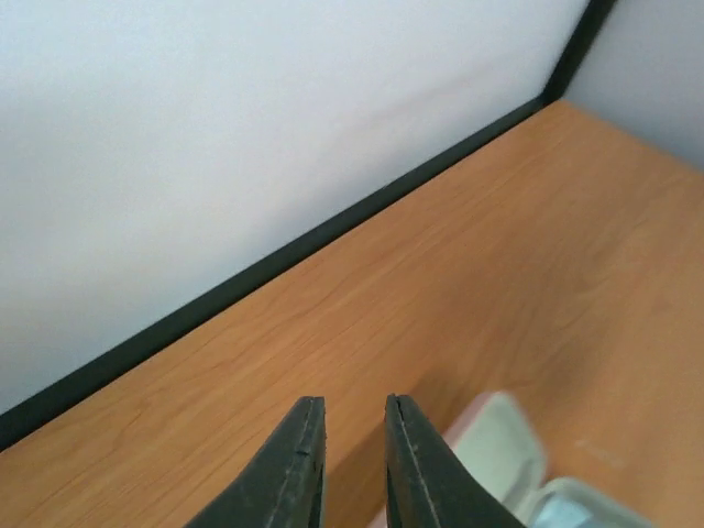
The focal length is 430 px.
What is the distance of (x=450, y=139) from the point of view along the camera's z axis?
55.1 centimetres

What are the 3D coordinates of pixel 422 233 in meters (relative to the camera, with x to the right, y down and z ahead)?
(0.074, -0.031, 0.427)

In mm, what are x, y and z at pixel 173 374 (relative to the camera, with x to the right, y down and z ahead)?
(-123, 77, 302)

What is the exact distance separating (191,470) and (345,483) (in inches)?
3.80

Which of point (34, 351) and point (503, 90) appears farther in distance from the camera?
point (503, 90)

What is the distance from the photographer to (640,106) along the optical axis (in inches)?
25.28

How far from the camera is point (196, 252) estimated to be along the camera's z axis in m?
0.335

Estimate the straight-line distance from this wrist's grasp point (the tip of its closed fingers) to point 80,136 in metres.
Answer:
0.211

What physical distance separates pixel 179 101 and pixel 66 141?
64 mm

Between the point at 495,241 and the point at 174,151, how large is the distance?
1.022 ft

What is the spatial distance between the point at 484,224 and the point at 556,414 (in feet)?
0.655

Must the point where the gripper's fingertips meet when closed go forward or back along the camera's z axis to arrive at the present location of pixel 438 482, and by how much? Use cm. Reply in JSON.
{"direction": "back", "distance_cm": 3.6}

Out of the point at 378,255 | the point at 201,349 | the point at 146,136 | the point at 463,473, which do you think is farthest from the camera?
the point at 378,255

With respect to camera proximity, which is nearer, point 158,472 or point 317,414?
point 317,414

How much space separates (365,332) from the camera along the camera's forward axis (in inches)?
13.62

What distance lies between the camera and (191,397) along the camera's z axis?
0.963 ft

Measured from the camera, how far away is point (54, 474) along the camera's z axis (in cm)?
25.3

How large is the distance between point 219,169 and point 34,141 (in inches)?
4.54

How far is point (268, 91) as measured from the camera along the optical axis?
0.954 ft

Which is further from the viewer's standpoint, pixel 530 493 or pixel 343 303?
pixel 343 303

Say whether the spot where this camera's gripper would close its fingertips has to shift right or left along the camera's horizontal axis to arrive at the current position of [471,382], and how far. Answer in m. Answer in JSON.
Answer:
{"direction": "right", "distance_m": 0.094}

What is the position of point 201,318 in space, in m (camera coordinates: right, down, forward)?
(-0.120, 0.043, 0.352)

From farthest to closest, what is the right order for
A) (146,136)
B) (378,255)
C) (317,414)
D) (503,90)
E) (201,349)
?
1. (503,90)
2. (378,255)
3. (201,349)
4. (146,136)
5. (317,414)

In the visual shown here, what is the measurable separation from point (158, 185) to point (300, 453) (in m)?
0.246

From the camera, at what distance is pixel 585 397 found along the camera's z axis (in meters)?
0.337

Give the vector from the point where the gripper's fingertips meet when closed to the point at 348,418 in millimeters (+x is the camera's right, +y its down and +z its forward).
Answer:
(-2, 72, 205)

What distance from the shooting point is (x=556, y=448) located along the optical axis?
0.308 meters
